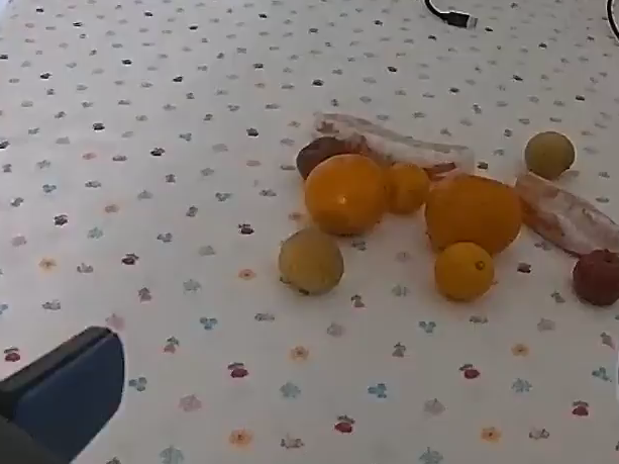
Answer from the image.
Sliding the yellow-green fruit at (308, 263) toward the small orange fruit at (465, 207)? Push it right or left, as the camera sees it?
Answer: right
Suppose someone mistakenly exchanged the positions of the yellow-green fruit at (308, 263) and the small orange fruit at (465, 207). Would the small orange fruit at (465, 207) end up on the left or right of the yellow-green fruit at (308, 263) from this camera's view?
Answer: left
